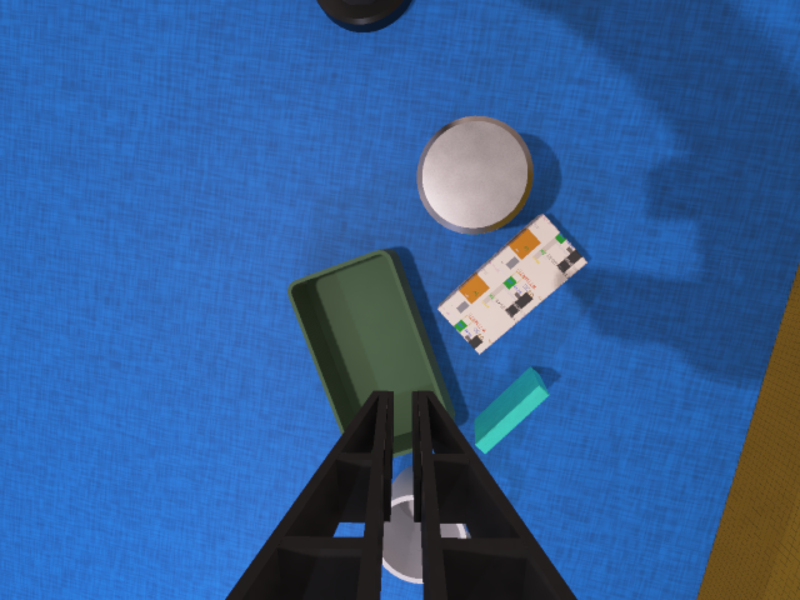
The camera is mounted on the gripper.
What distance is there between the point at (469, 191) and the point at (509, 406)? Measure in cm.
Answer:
18 cm
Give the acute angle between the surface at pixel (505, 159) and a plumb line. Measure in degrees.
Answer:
90 deg
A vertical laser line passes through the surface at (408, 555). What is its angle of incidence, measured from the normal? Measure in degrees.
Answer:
85 deg
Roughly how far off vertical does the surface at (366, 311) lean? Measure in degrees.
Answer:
90 deg
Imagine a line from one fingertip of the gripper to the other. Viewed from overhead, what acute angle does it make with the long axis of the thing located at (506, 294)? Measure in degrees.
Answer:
43 deg
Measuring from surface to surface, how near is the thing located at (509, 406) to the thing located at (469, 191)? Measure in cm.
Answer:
13 cm
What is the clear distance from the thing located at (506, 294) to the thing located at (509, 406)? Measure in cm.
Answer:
4 cm
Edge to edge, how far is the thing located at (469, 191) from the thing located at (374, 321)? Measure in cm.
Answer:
5 cm
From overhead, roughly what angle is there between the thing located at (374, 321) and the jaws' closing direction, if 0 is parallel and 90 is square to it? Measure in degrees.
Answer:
70 deg
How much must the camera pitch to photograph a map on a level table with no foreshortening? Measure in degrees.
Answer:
11 deg
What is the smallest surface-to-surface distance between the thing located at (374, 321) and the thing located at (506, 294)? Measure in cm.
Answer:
2 cm
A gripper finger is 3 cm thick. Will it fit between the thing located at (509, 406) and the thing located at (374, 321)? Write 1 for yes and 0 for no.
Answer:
0
